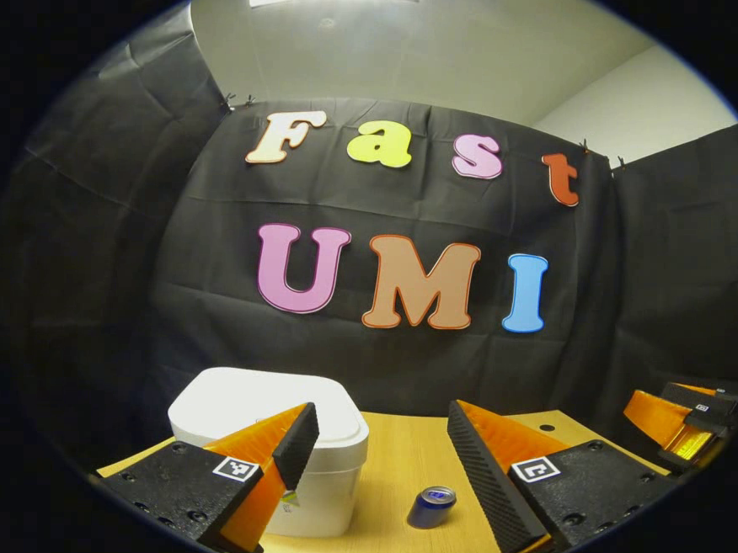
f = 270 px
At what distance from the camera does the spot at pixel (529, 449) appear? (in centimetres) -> 6.9
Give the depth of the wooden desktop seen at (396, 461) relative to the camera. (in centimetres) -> 45.2
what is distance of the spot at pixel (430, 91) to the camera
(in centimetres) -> 149.5
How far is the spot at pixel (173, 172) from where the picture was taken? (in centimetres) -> 67.5
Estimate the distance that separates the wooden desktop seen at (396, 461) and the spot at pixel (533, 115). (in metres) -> 2.476
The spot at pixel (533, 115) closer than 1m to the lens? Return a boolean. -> False
